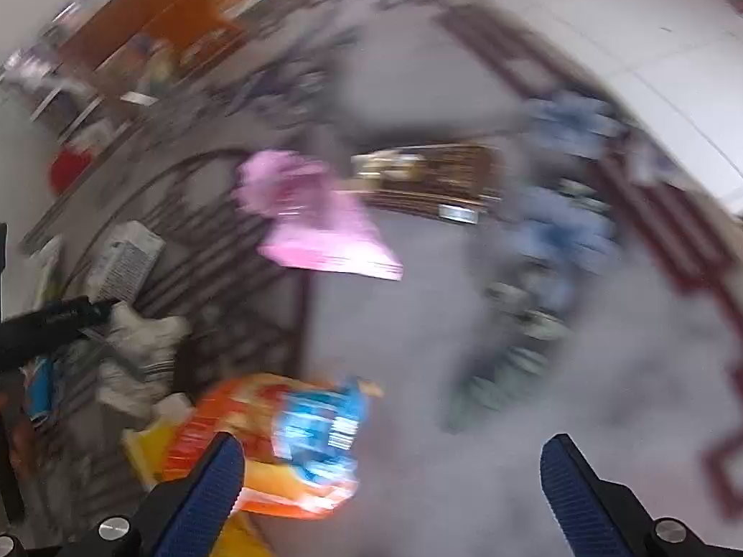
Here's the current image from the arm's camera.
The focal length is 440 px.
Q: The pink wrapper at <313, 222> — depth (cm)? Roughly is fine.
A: Around 25 cm
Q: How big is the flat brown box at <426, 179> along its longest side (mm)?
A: Around 85 mm
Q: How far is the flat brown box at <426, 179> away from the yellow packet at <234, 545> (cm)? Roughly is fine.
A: Around 24 cm
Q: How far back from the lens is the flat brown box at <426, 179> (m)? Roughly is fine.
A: Around 0.25 m
